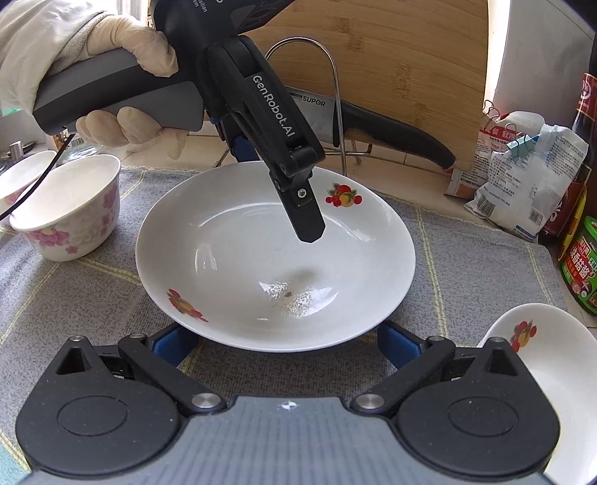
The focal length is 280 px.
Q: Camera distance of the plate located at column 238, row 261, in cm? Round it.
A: About 19 cm.
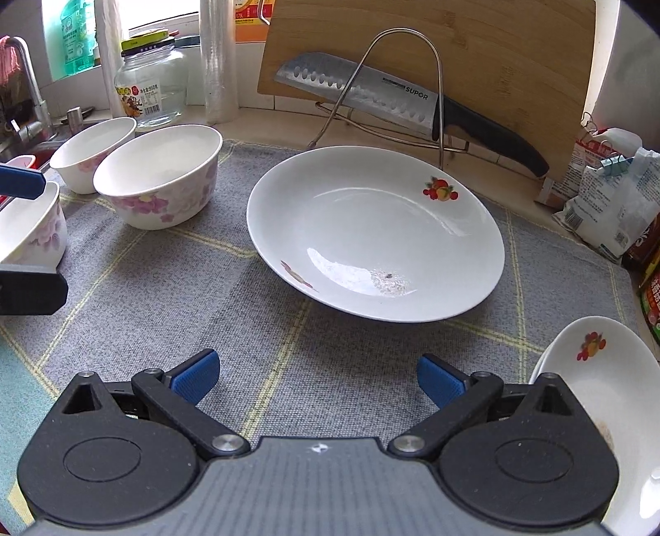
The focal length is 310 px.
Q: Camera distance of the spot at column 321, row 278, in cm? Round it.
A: About 19 cm.
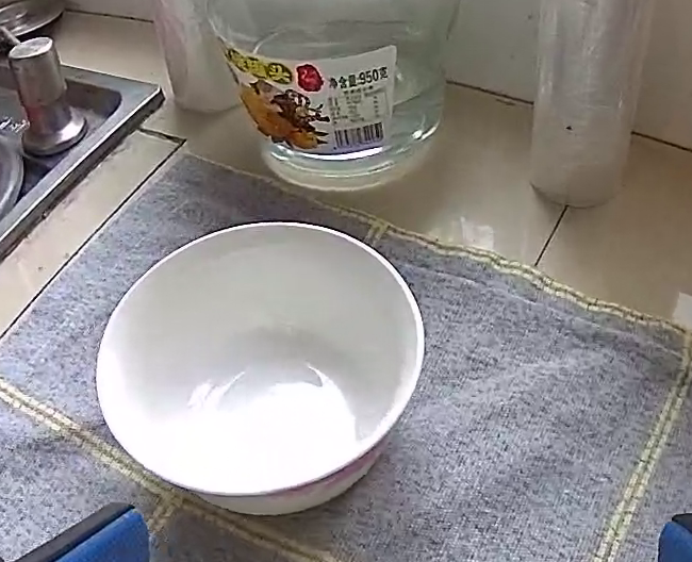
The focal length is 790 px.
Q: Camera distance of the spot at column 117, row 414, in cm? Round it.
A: About 25 cm.
